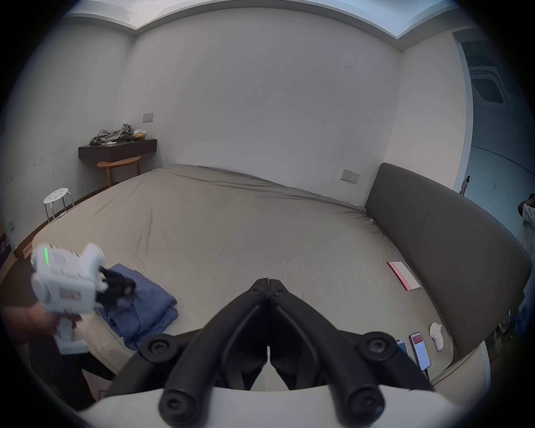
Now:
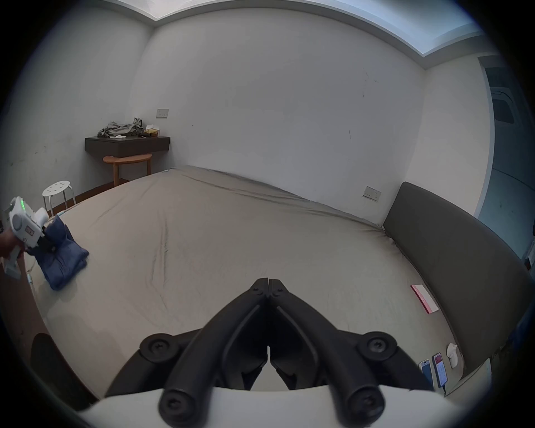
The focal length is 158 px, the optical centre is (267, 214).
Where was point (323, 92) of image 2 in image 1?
[294, 83]
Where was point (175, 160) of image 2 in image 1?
[162, 160]
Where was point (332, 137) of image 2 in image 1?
[305, 125]
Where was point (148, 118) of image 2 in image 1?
[135, 123]
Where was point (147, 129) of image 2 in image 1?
[135, 133]
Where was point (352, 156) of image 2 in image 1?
[327, 141]
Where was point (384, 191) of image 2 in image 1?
[363, 173]
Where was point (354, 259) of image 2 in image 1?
[322, 236]
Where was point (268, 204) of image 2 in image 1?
[244, 191]
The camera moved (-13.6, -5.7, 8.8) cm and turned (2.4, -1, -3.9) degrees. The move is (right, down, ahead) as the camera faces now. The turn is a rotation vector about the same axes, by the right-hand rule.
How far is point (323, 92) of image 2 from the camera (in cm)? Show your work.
Match in image 1: (294, 83)
Lens distortion: too large to triangulate
Estimated depth: about 96.9 cm
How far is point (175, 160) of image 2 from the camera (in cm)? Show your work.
Match in image 1: (162, 160)
Lens distortion: too large to triangulate
Estimated depth: about 138.6 cm
